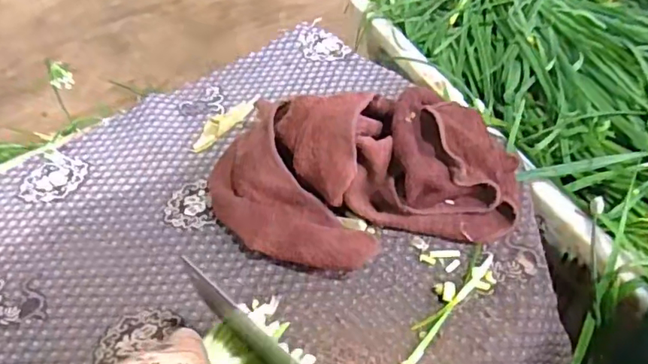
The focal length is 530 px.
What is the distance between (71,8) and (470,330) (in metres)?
1.407

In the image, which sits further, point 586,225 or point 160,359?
point 586,225

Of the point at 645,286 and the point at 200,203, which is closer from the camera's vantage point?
the point at 645,286

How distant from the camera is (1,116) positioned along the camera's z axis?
3.768 ft

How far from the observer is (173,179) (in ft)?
1.700

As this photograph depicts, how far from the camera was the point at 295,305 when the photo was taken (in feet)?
1.376

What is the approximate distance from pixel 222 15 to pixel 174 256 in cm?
104.4

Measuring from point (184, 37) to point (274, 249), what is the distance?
1030 mm

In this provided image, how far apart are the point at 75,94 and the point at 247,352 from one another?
3.311 ft

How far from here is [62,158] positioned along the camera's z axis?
21.45 inches

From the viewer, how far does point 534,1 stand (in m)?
0.703

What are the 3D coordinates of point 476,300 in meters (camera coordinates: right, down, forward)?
(0.119, 0.093, 0.415)

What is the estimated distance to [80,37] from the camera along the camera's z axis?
4.392ft

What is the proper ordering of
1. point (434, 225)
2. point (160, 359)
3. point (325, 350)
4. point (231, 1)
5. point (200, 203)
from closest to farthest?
point (160, 359) < point (325, 350) < point (434, 225) < point (200, 203) < point (231, 1)

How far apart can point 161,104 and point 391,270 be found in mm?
322

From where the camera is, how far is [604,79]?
0.598m

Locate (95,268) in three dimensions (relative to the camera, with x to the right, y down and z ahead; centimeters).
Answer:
(-19.5, 7.4, 45.4)

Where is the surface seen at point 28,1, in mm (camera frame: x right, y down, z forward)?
(-807, -494, 1450)

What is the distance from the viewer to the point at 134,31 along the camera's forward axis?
1.344 m

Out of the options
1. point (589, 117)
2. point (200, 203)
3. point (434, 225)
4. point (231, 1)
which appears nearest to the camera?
point (434, 225)

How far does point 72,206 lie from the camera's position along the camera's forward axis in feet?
1.654

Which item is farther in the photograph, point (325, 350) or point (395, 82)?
point (395, 82)

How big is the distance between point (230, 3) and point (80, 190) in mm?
1001
